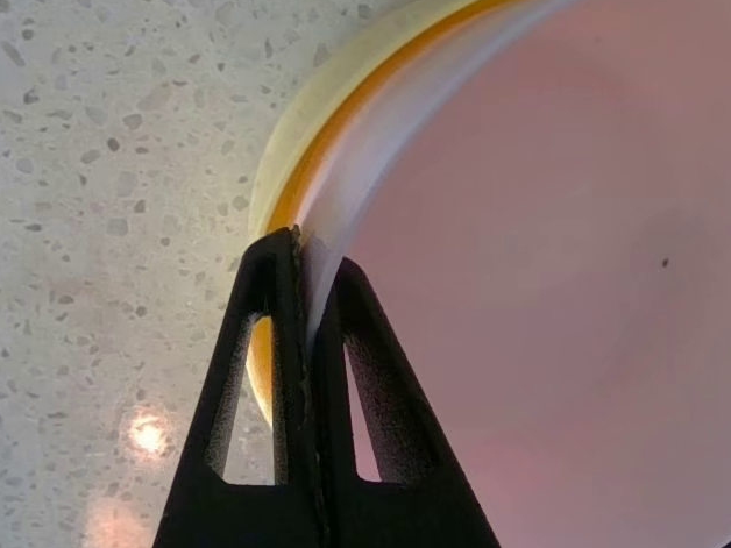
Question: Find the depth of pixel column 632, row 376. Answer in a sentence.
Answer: Relative to the camera, pixel column 632, row 376 sits at a depth of 205 mm.

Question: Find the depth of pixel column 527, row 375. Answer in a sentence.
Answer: Relative to the camera, pixel column 527, row 375 sits at a depth of 206 mm.

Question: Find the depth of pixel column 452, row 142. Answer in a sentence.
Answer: Relative to the camera, pixel column 452, row 142 sits at a depth of 176 mm.

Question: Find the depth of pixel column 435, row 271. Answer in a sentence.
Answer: Relative to the camera, pixel column 435, row 271 sits at a depth of 189 mm.

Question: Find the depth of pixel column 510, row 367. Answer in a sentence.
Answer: Relative to the camera, pixel column 510, row 367 sits at a depth of 204 mm.

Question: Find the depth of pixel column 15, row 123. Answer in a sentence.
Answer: Relative to the camera, pixel column 15, row 123 sits at a depth of 153 mm.

